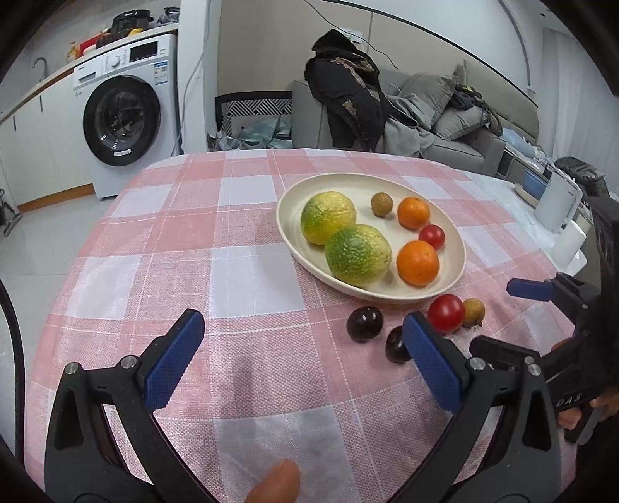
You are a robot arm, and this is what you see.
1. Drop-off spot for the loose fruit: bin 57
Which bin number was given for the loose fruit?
Bin 57
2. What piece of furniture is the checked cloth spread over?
Table
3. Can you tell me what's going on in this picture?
Gripper jaws with blue pads reach toward assorted fruit in a home, some of it in a cream dish and some lying loose beside it.
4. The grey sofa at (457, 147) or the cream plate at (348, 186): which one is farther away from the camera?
The grey sofa.
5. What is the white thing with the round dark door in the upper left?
It's a front-loading washing machine.
